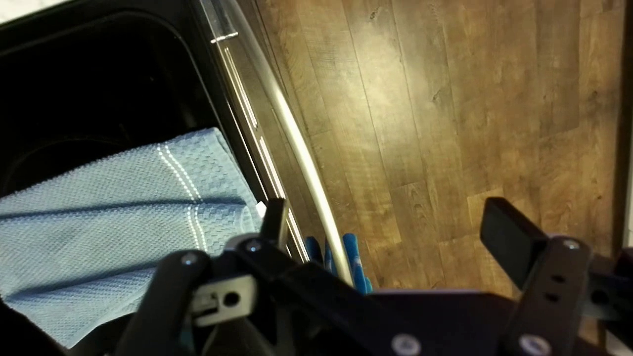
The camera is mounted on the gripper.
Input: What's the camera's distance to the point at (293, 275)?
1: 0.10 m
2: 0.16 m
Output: 1
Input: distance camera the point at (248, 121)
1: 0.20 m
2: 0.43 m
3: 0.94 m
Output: 2
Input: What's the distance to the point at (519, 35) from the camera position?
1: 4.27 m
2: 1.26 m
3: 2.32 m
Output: 2
